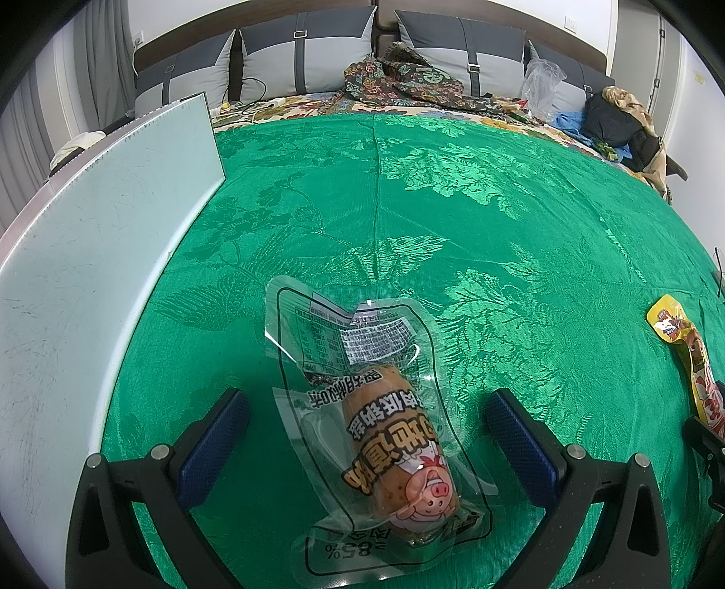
The extra depth of pixel [486, 224] over pixel [373, 453] is 10.4 cm.
Pixel [224, 423] and pixel [273, 504] are 3.7 cm apart.
Pixel [273, 504] lies at roughly 8.5 cm from the camera.
Between pixel [224, 423] and pixel [575, 173], the more distant from the lens is pixel [575, 173].
